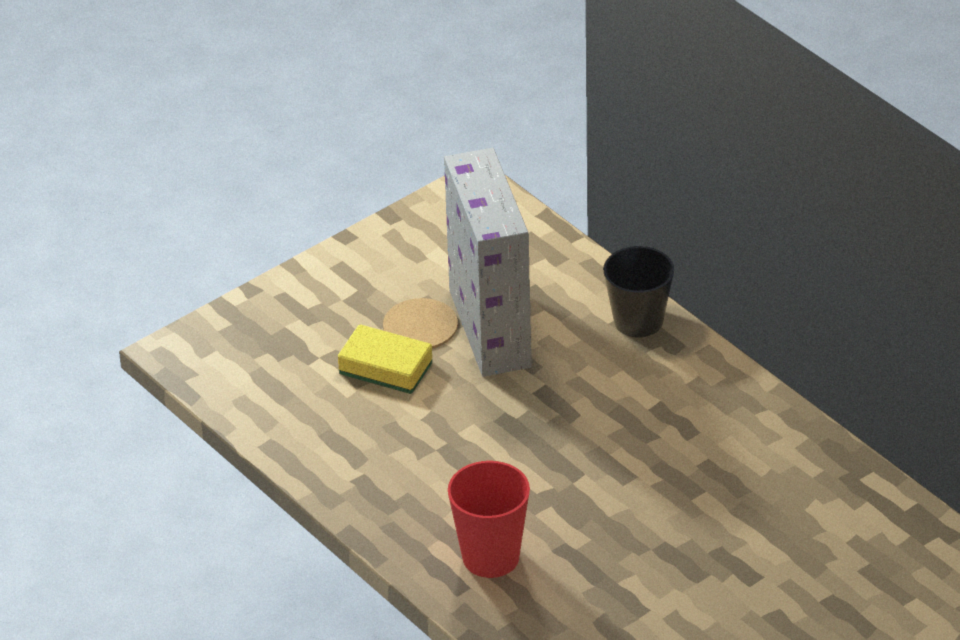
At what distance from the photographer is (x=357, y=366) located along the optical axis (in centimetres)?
430.1

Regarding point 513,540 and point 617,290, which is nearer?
point 513,540

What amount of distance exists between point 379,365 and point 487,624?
0.398 meters

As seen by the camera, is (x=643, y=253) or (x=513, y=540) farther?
(x=643, y=253)

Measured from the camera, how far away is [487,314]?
4.253 m

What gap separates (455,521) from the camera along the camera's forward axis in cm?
403.9

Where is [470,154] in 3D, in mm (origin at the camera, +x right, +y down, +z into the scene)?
(-11, -187, 4293)

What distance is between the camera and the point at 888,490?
13.647 ft

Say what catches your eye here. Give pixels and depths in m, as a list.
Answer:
- cup (638, 289): 4.384 m

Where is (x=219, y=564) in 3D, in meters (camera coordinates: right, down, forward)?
(-0.347, 0.326, 5.073)

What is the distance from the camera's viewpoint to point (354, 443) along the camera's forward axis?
13.901 feet

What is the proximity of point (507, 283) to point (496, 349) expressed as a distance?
9.6 cm

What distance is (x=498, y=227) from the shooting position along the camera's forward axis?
4.196 metres

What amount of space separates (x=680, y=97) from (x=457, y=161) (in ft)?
1.235

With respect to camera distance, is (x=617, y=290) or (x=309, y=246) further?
(x=309, y=246)

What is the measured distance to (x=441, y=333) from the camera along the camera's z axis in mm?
4365

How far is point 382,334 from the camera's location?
4328mm

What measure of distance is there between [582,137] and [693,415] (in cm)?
152.4
